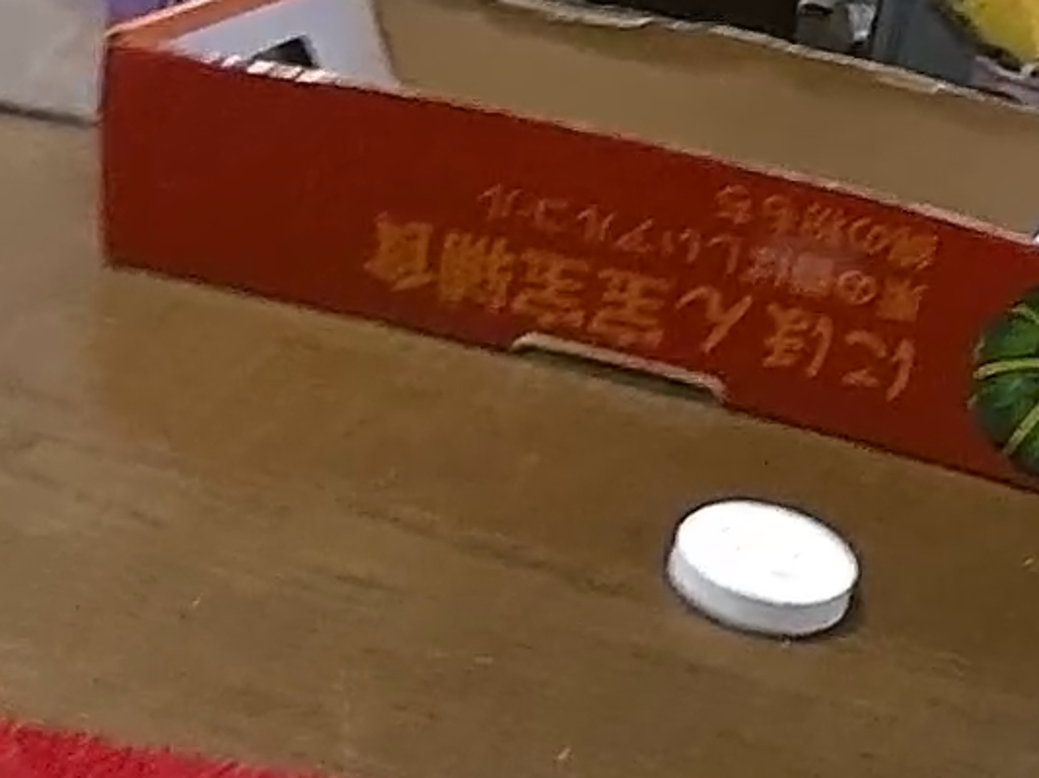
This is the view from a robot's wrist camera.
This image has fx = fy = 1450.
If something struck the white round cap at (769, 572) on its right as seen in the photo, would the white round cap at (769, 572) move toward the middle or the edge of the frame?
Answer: the middle
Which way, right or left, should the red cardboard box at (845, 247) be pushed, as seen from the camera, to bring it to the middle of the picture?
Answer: left
